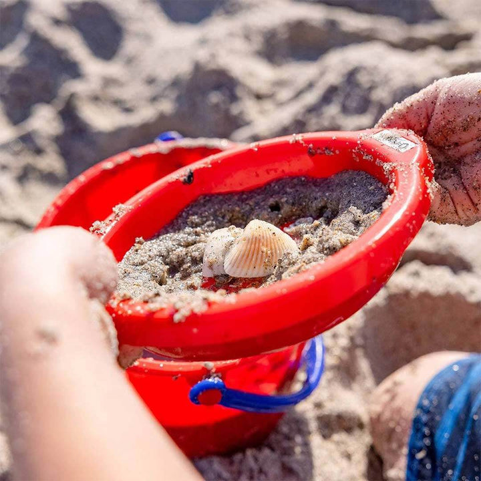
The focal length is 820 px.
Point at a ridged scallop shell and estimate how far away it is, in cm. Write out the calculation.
Location: (258, 250)
Edge pixels: (224, 270), (286, 234)
Size in the image = sqrt((286 - 224)^2 + (270 - 234)^2) = 72 px
Real size ≈ 3.3 cm
Depth = focal length * real size / size in the image = 820 * 3.3 / 72 = 37.6 cm
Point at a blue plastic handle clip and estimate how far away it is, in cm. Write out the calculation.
Location: (264, 399)
Edge pixels: (194, 403), (323, 370)
Size in the image = sqrt((323 - 194)^2 + (403 - 370)^2) = 133 px
Real size ≈ 7.5 cm
Depth = focal length * real size / size in the image = 820 * 7.5 / 133 = 46.2 cm
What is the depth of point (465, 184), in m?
0.41
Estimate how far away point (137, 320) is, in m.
0.33
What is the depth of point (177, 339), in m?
0.33
